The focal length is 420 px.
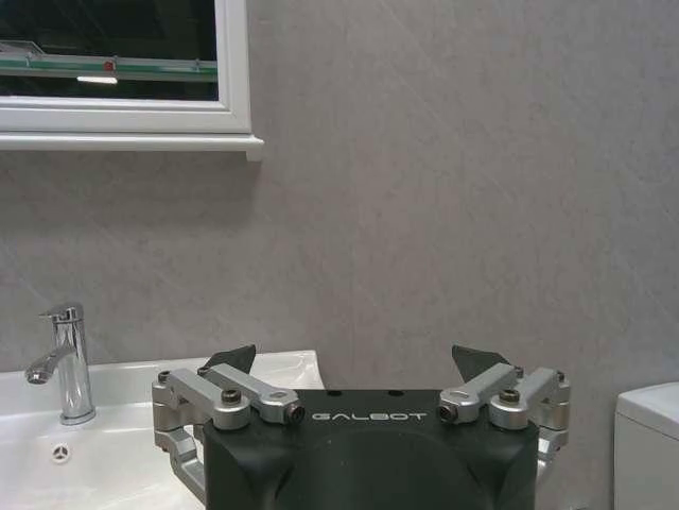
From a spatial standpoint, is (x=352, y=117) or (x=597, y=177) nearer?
(x=352, y=117)

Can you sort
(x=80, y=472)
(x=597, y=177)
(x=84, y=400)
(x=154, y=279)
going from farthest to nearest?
(x=597, y=177), (x=154, y=279), (x=84, y=400), (x=80, y=472)

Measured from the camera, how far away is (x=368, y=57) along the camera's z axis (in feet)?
2.666

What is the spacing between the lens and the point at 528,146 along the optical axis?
882 millimetres

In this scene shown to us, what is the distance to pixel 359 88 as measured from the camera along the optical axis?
812 mm

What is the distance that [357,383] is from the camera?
83.5cm

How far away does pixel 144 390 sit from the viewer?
28.80 inches

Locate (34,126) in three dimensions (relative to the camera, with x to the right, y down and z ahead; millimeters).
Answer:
(-450, -196, 611)

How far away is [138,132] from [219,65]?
166 millimetres

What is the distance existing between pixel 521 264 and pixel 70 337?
0.866 m

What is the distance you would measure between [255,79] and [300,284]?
0.397 metres

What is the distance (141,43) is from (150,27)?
1.15 inches

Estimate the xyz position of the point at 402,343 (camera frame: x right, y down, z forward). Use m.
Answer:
(0.139, 0.176, 0.850)

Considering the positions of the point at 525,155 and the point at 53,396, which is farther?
the point at 525,155

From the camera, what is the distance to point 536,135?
0.884m

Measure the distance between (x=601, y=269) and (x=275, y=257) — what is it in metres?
0.728

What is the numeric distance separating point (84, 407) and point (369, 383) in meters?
0.511

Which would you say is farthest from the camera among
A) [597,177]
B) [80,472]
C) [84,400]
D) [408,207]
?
[597,177]

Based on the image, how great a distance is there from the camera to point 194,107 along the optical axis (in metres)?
0.653

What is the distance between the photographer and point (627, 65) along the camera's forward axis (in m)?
0.915

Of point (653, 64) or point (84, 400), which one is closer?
point (84, 400)

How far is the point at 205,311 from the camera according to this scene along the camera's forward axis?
2.547 ft

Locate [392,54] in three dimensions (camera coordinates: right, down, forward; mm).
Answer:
(114, -406, 821)
